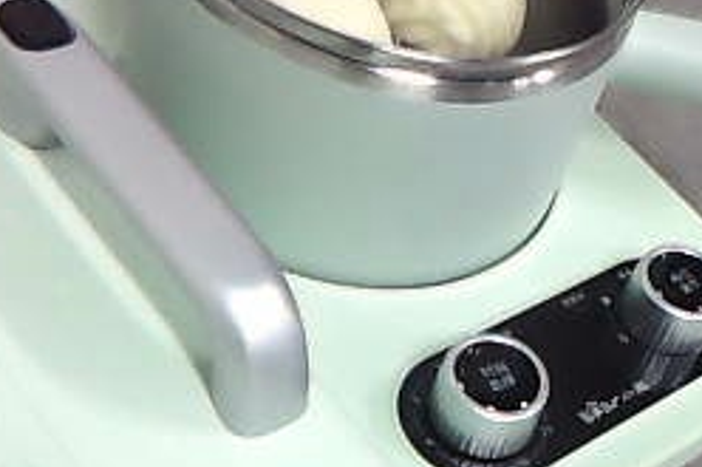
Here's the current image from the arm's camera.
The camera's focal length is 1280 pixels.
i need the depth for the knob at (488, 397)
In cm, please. 37.5 centimeters
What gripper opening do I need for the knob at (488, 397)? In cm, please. 3.3 centimeters
